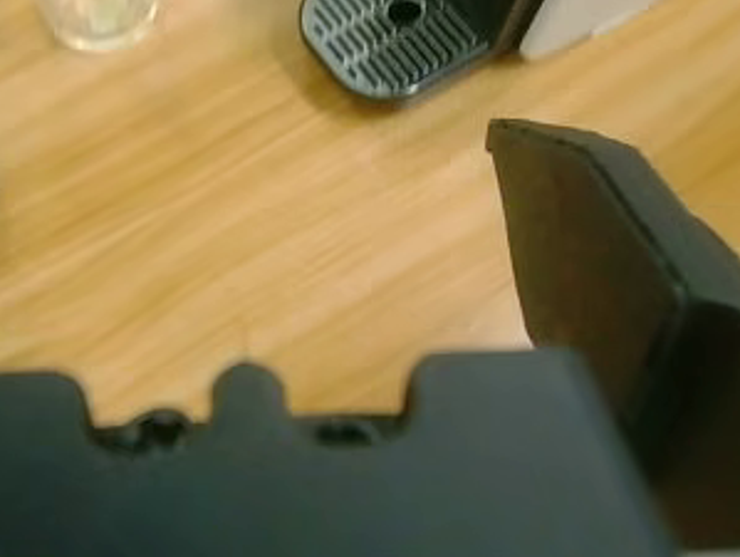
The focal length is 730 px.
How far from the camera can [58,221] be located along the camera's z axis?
350mm

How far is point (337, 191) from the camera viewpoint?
373 mm

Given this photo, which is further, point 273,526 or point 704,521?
point 704,521

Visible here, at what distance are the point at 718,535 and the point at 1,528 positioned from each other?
0.241 feet

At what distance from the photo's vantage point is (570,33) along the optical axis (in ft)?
1.280

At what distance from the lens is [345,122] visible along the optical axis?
1.263 feet

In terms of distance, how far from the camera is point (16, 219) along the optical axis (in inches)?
13.70

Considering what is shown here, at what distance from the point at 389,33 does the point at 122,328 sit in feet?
0.659

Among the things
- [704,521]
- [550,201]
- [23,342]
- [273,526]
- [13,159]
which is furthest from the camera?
[13,159]

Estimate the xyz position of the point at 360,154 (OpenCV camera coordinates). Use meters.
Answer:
(-0.005, -0.064, 0.380)

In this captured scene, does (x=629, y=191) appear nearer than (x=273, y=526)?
No

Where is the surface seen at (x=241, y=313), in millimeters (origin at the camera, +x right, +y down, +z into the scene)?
(-61, 17, 349)

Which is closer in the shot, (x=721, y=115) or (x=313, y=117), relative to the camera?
(x=313, y=117)

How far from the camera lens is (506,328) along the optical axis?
363 mm

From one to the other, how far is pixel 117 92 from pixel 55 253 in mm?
95

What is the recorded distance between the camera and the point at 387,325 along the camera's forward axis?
1.171 feet

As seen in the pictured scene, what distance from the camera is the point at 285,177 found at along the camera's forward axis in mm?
372

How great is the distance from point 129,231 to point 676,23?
31.3 cm

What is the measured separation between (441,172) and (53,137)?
0.669 ft

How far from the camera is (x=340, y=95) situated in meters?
0.389

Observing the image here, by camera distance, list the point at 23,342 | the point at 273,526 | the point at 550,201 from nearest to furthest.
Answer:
1. the point at 273,526
2. the point at 550,201
3. the point at 23,342

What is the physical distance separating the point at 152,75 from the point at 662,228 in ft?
1.120

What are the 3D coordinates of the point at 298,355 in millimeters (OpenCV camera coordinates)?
(-34, 36, 347)
